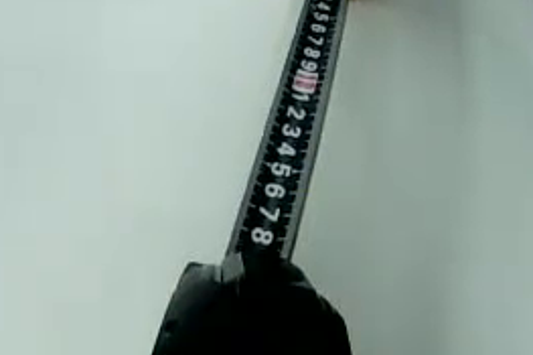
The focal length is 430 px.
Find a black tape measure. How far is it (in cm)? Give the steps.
Location: (292, 132)
Edges: (271, 106), (321, 122)
Apparent size = √((321 − 271)² + (122 − 106)²) = 52 px
Actual size ≈ 2.5 cm
Distance = focal length × actual size ÷ apparent size = 430 × 2.5 ÷ 52 = 20.7 cm
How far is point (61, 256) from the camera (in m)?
0.159
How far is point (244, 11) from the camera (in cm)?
22.9
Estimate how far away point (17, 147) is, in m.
0.173
